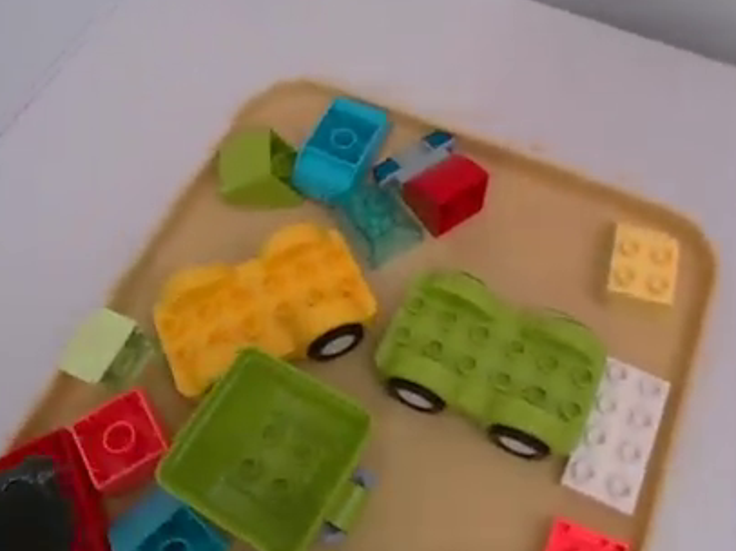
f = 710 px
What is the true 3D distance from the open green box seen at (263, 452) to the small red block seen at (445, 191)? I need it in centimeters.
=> 15.0 centimeters
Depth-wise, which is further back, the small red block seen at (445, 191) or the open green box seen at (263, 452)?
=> The small red block
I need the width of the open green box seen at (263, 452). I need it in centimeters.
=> 7.9 centimeters
